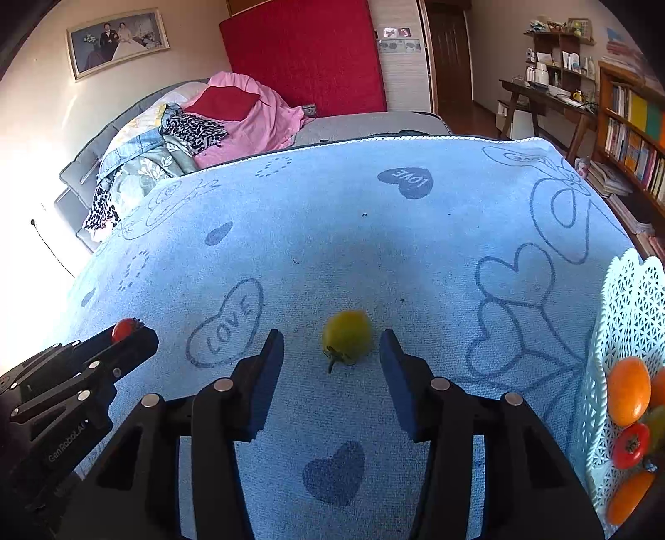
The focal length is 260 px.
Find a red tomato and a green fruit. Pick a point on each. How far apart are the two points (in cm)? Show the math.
Red tomato: at (125, 327), depth ≈ 11.8 cm
Green fruit: at (347, 330), depth ≈ 13.2 cm
Gap across the image ≈ 13.5 cm
Depth gap = 13.2 − 11.8 = 1.4 cm
Straight-line distance = √(gap across the image² + depth gap²) = √(13.5² + 1.4²) = 13.6 cm
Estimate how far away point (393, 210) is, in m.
0.23
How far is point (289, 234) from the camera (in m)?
0.23
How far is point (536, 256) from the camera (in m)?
0.15
